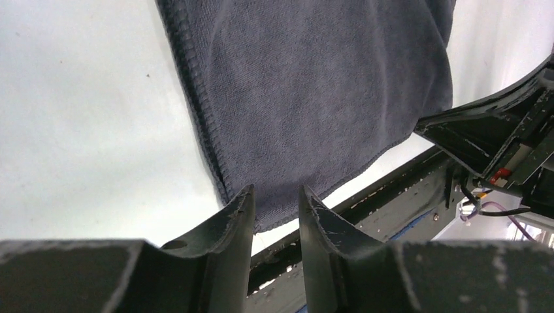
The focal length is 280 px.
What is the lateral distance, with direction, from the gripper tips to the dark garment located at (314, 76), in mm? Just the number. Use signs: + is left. -28
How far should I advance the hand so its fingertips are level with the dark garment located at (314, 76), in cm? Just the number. 10
